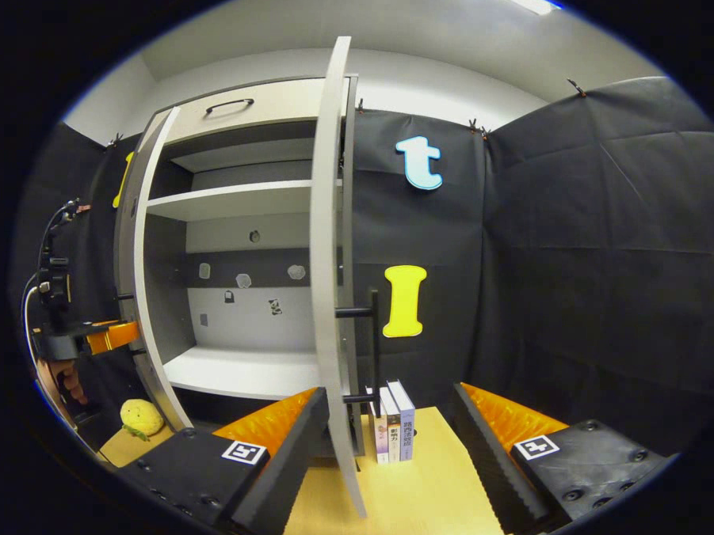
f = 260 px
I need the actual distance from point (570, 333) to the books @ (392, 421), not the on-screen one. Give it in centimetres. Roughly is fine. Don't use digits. Forty-nine centimetres.
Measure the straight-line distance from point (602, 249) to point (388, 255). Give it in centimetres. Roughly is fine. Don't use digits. Fifty-eight centimetres.
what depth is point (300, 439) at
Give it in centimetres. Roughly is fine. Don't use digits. Nine centimetres.
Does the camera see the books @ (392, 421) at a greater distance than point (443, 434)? No.
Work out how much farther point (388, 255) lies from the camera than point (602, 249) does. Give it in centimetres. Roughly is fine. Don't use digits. Thirty-six centimetres.
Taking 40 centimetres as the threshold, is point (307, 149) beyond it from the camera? Yes.
